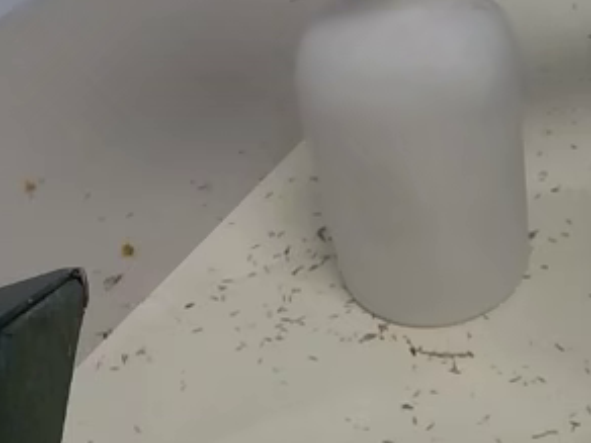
Tell me how far into the scene the point at (63, 176) sits, measured from the camera. [centimeters] Leave out the unit.

45

Less than 70 centimetres between the lens and the point at (496, 189)?

yes

Looking at this photo, what's the depth of the point at (239, 405)? [centimeters] Leave out the unit.

29

